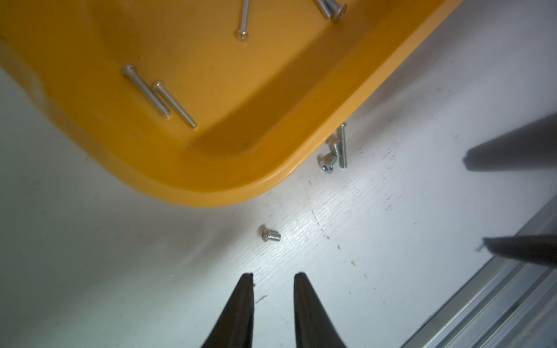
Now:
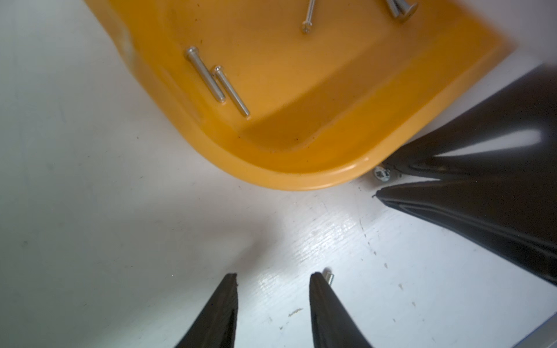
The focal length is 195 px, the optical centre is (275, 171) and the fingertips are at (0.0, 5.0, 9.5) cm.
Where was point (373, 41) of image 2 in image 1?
[310, 40]
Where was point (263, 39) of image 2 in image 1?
[201, 49]
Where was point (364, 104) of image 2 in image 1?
[306, 103]
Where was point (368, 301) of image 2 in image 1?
[326, 280]
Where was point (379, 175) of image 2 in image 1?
[325, 169]
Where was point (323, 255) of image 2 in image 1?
[281, 246]
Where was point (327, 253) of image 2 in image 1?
[285, 243]
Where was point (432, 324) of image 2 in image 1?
[382, 290]
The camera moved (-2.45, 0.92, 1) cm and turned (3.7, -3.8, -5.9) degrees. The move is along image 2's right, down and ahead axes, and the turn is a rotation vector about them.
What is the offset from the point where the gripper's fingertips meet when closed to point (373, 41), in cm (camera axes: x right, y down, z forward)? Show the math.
Same point in image 1: (310, 40)
Lens distortion: small
Corrected for the turn = (310, 40) rotated by (-3.7, 3.8, 5.9) degrees = (334, 60)
Disparity in x = 334 - 373 = -39 px
Pixels from centre = 334 - 275 = 59 px
Depth = (focal length * move right - pixels from centre * move ahead) / disparity = (195 * (-2.45) - 59 * 1) / (-39) = (-477.75 - 59) / (-39) = -536.75 / (-39) = 13.8 cm
Right of the camera ≈ 6.9 cm
Down from the camera ≈ -8.6 cm
Offset = (right, down, depth) - fingertips = (6.9, -8.6, 13.8) - (0.0, 5.0, 9.5) = (6.9, -13.6, 4.3) cm
Between the fingers? no
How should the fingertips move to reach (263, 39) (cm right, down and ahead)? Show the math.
Same point in image 1: (201, 49)
Lens distortion: small
Corrected for the turn = (201, 49) rotated by (-3.7, 3.8, 5.9) degrees = (229, 62)
Disparity in x = 229 - 263 = -34 px
Pixels from centre = 229 - 275 = -46 px
Depth = (focal length * move right - pixels from centre * move ahead) / disparity = (195 * (-2.45) - (-46) * 1) / (-34) = (-477.75 - (-46)) / (-34) = -431.75 / (-34) = 12.7 cm
Right of the camera ≈ -0.8 cm
Down from the camera ≈ -8.1 cm
Offset = (right, down, depth) - fingertips = (-0.8, -8.1, 12.7) - (0.0, 5.0, 9.5) = (-0.8, -13.1, 3.2) cm
Between the fingers? no
